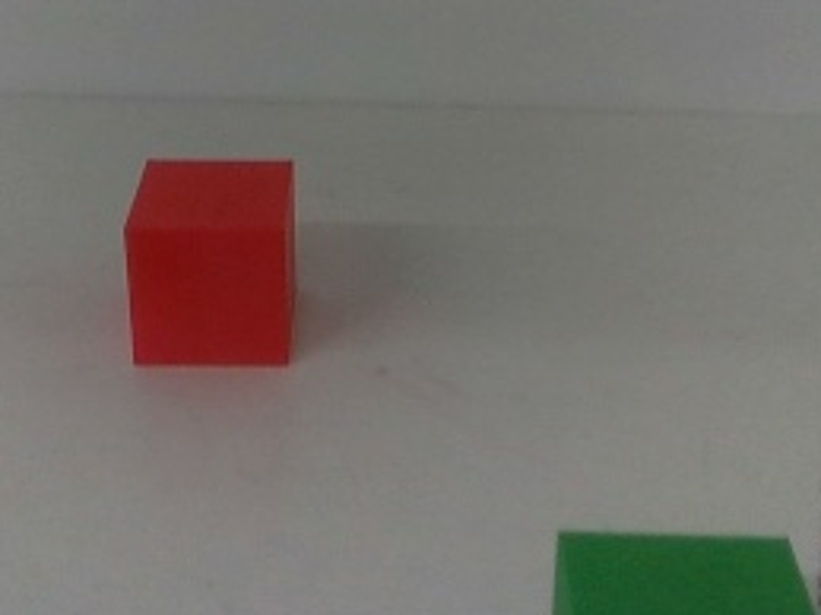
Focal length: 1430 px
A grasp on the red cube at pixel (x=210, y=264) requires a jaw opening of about 5.0 cm.
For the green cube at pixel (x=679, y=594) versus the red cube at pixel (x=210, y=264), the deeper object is the red cube.
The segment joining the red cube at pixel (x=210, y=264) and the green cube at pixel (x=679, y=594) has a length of 19.3 cm.
